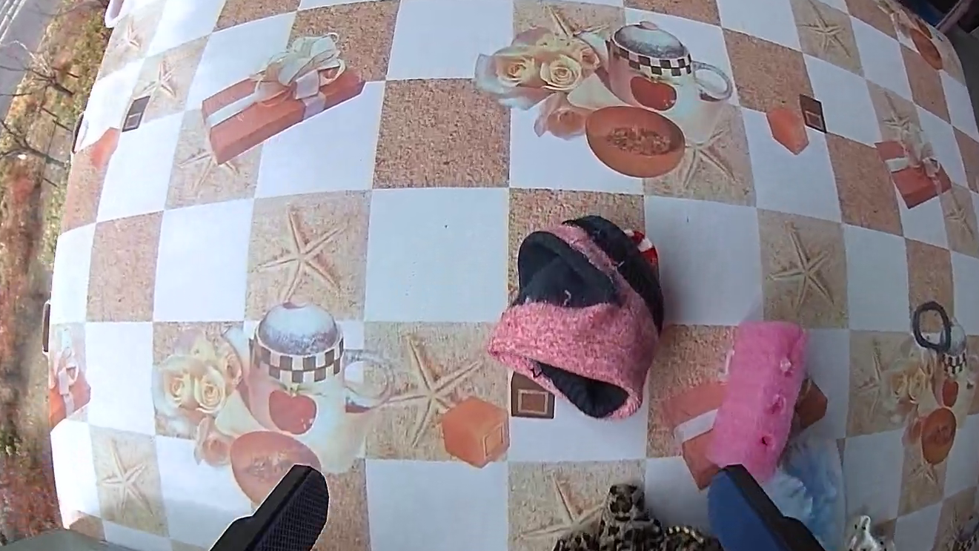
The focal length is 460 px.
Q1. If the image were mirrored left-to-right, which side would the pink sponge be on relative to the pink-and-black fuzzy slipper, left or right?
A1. left

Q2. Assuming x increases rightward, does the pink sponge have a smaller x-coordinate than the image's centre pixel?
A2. no

